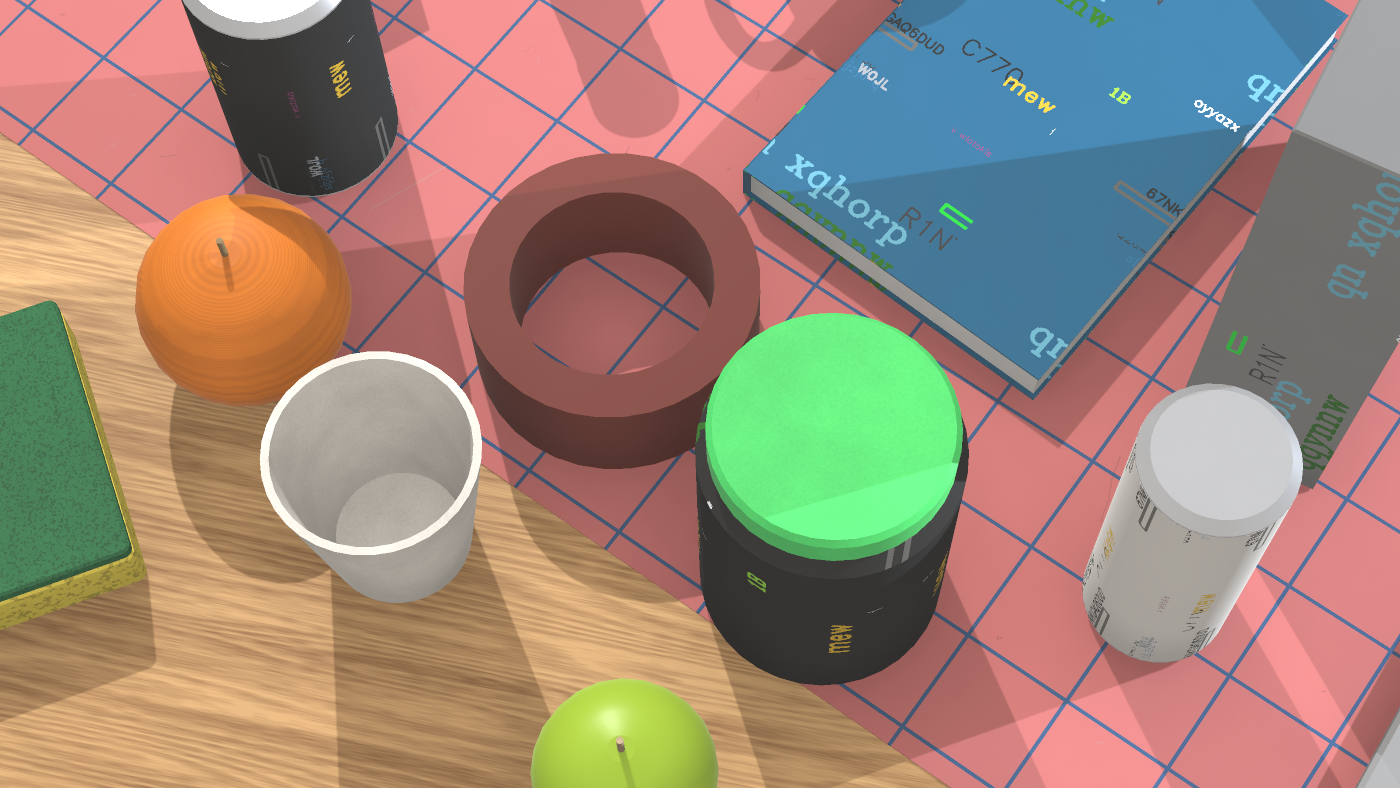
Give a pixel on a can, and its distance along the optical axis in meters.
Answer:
[1190, 520], 0.739 meters

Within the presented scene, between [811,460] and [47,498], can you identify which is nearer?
[811,460]

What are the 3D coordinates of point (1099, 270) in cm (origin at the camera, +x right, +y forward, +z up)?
(15.3, 90.3, 4.7)

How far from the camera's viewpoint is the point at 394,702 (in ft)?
2.806

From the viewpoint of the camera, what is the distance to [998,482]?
88.8 centimetres

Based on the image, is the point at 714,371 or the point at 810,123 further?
the point at 810,123

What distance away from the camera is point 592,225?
908 millimetres

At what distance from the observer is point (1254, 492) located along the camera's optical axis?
0.740m

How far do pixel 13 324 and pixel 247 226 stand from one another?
0.105 m

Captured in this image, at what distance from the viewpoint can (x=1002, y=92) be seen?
0.937m

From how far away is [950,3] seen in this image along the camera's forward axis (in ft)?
3.132

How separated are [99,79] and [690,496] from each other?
30.6 centimetres

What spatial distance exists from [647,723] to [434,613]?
0.116 m

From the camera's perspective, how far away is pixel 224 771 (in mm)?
845

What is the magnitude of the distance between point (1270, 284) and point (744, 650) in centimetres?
22.5

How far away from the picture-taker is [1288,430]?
29.56 inches

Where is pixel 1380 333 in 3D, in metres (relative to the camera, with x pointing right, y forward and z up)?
(0.222, 0.770, 0.020)

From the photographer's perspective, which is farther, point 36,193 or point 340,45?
point 36,193
